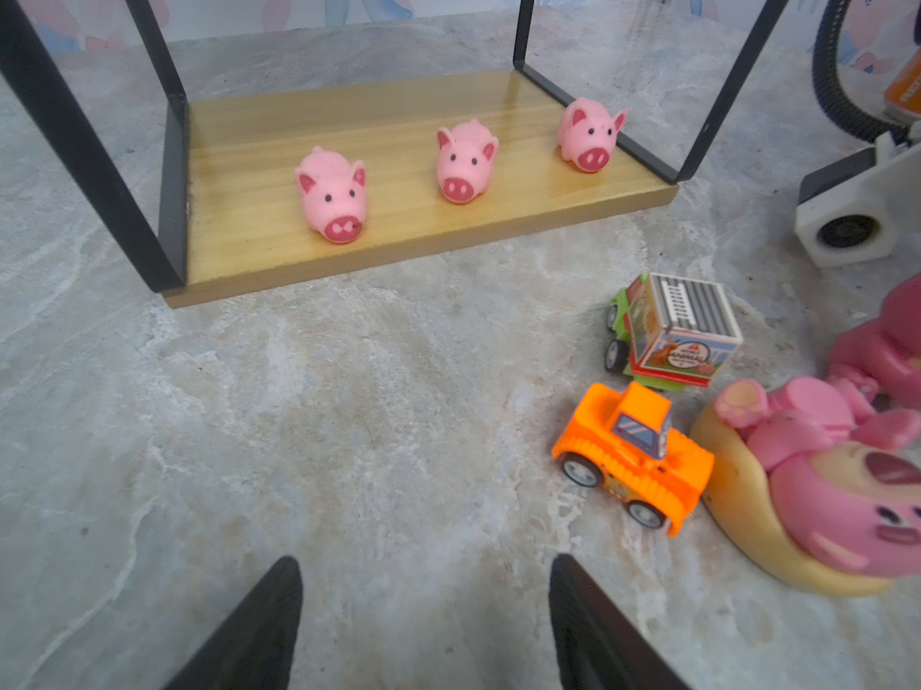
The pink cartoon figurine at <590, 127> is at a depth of 23 cm.
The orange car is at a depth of 12 cm.
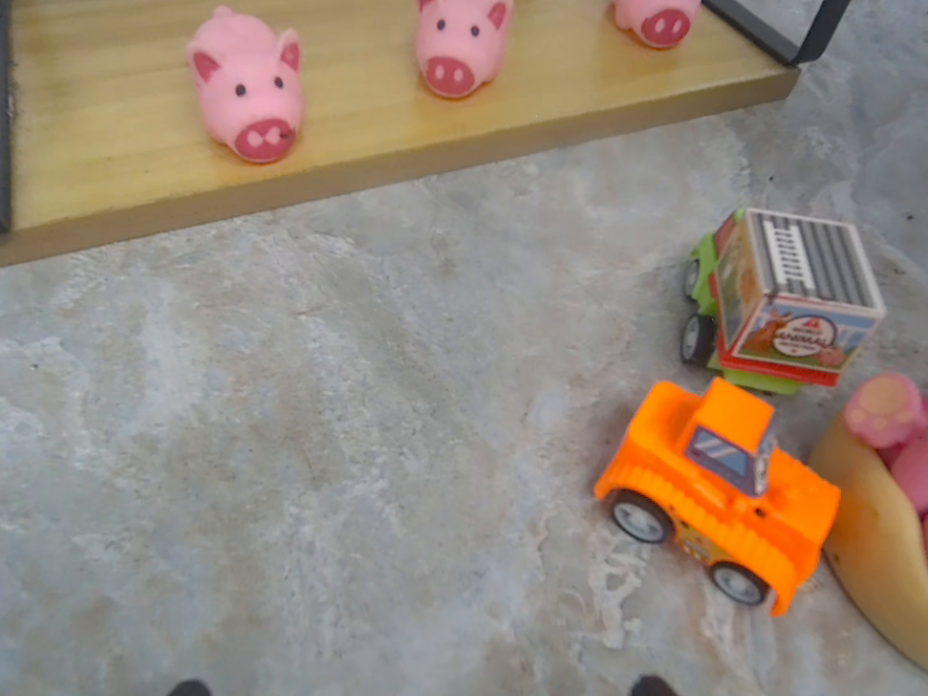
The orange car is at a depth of 13 cm.
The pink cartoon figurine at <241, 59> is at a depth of 18 cm.
